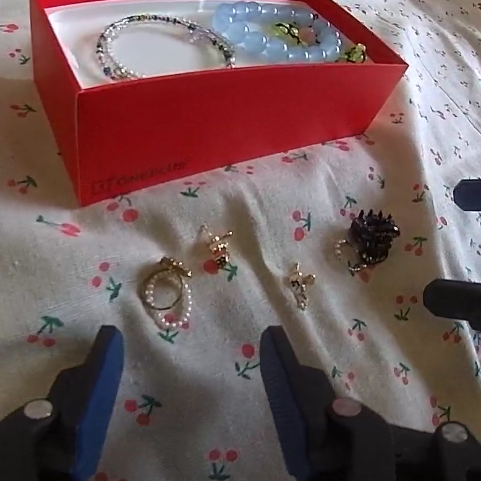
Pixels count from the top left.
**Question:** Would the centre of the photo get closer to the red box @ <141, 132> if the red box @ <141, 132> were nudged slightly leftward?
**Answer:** No

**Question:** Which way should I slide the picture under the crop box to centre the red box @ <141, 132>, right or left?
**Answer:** Right

